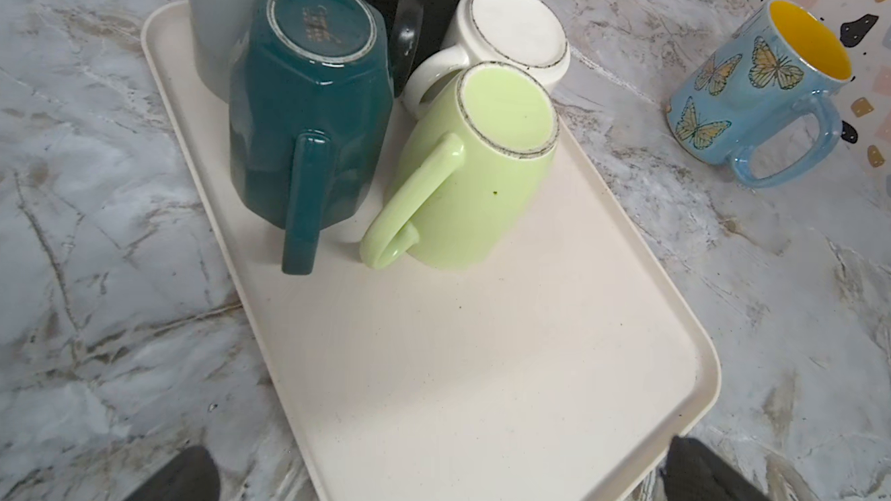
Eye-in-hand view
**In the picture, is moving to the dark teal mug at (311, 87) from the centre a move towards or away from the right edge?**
away from

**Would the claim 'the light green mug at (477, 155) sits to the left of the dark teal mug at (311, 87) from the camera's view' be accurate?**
no

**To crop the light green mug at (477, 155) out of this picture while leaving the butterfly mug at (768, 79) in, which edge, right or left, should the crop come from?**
left

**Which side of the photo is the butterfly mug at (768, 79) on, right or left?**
right

